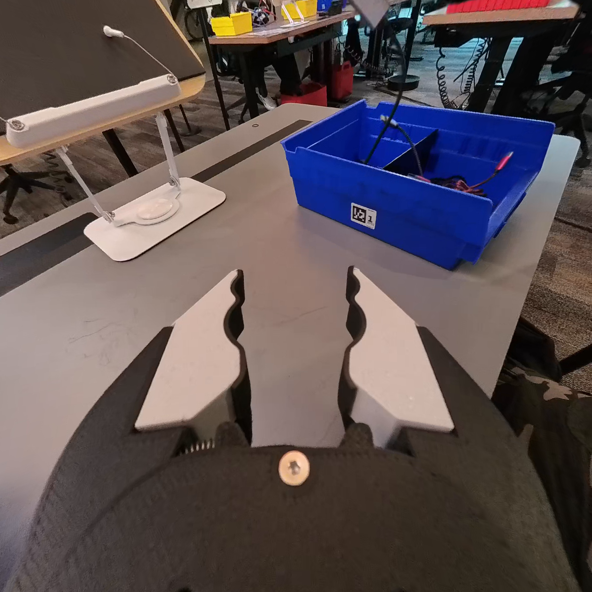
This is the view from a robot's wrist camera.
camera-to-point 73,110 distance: 28.5cm.
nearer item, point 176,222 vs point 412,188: Point 412,188.
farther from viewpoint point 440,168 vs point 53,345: Point 440,168.
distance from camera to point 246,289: 32.7cm.
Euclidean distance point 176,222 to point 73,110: 17.8cm.
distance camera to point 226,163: 57.0cm.
